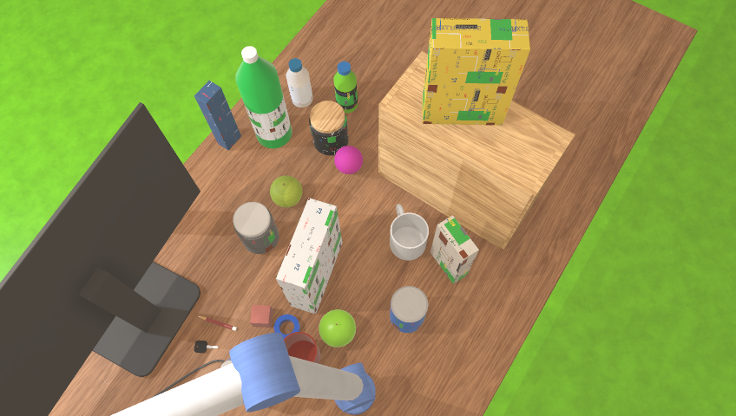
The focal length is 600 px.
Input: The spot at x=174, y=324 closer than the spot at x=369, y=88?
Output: yes
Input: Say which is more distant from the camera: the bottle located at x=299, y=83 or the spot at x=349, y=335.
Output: bottle located at x=299, y=83
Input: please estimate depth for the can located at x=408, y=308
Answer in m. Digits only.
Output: 1.2
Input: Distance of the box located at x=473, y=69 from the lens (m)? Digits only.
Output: 1.0
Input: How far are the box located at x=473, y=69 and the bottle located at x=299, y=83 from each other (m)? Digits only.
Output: 0.5
